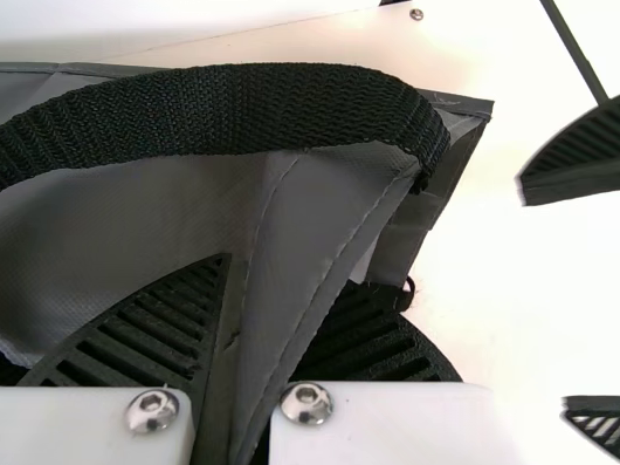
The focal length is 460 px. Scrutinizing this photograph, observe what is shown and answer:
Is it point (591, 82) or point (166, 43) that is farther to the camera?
point (591, 82)

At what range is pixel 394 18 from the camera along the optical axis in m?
0.465

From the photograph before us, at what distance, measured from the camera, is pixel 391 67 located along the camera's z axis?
1.474 feet

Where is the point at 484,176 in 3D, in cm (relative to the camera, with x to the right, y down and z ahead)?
(16.7, -5.4, 44.3)

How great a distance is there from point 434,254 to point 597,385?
185 millimetres

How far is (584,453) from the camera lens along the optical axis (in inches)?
15.55

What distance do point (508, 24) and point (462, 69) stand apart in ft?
0.295

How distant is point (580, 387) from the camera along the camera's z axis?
411 mm

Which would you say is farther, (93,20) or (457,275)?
(457,275)

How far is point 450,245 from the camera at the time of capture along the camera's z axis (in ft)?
1.365

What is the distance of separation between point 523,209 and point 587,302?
104mm

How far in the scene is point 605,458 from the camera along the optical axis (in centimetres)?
39.8

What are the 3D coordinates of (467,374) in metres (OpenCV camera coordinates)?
(0.132, 0.119, 0.390)

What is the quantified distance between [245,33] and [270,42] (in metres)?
0.025

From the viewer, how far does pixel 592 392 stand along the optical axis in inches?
16.14

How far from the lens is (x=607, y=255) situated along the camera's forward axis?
453 millimetres

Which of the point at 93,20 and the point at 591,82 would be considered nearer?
the point at 93,20
